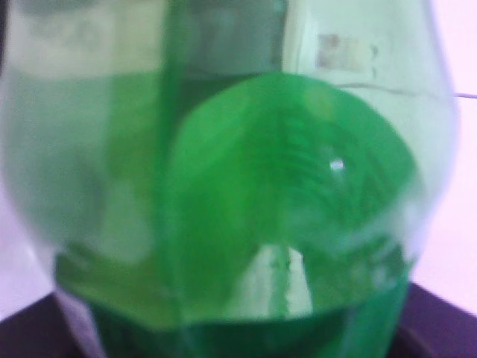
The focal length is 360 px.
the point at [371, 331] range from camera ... 0.064 meters.
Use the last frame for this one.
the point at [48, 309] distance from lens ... 0.071 meters.
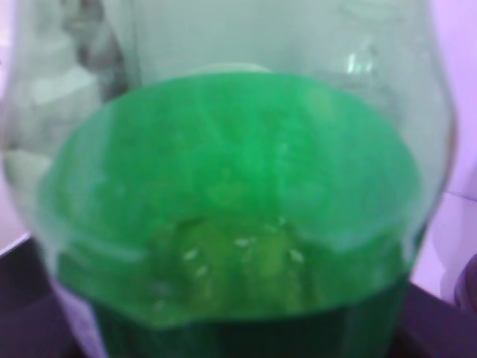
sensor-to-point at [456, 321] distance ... 0.063 meters.
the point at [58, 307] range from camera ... 0.073 meters.
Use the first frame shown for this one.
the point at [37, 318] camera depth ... 0.067 meters.
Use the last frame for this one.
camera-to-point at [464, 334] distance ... 0.059 meters.
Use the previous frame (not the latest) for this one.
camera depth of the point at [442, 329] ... 0.061 meters.
